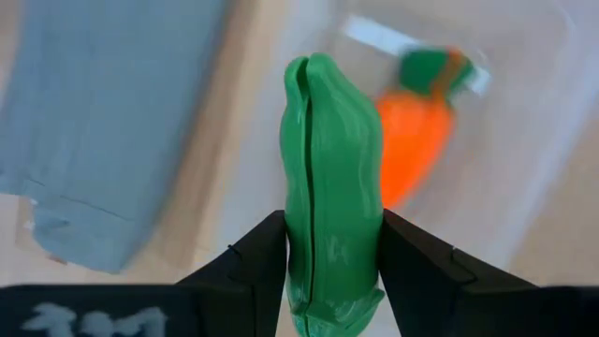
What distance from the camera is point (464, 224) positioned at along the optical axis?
0.607ft

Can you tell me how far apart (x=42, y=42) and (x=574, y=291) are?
0.273 m

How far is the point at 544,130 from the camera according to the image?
0.170 m

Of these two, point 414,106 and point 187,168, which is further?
point 187,168

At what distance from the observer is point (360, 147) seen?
8.5cm

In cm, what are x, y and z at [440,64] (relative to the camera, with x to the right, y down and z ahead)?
(6.4, -4.9, 13.9)

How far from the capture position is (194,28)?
18.0cm

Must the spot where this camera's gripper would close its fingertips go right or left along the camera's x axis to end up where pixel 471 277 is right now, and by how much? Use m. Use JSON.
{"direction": "right", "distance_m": 0.023}

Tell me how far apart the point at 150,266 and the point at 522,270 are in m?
0.252

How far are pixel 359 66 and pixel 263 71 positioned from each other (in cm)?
5.9

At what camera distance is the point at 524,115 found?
17.1 cm

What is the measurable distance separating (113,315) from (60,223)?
220 millimetres

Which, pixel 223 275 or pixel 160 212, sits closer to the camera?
pixel 223 275

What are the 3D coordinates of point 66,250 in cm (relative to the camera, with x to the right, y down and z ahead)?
(-16.3, 5.5, 20.7)

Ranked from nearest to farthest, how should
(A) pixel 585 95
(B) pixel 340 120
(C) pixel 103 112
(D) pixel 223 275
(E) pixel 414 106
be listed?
(D) pixel 223 275 → (B) pixel 340 120 → (E) pixel 414 106 → (A) pixel 585 95 → (C) pixel 103 112

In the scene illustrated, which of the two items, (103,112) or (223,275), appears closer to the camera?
(223,275)

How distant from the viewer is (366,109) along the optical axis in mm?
89

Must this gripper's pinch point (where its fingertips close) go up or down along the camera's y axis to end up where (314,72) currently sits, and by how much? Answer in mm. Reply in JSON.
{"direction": "up", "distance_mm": 45}

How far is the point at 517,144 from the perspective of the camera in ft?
0.570

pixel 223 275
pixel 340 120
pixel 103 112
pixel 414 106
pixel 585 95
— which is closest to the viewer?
pixel 223 275

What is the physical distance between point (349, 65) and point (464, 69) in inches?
2.51

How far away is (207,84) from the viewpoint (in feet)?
0.616

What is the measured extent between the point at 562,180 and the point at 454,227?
0.214 ft

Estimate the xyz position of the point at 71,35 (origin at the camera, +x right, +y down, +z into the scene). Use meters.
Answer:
(-0.146, -0.086, 0.189)

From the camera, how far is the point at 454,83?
0.140 metres

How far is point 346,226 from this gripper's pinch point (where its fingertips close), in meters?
0.020

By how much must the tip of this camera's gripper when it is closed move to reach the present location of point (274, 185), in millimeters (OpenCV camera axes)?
(-28, -9, 87)
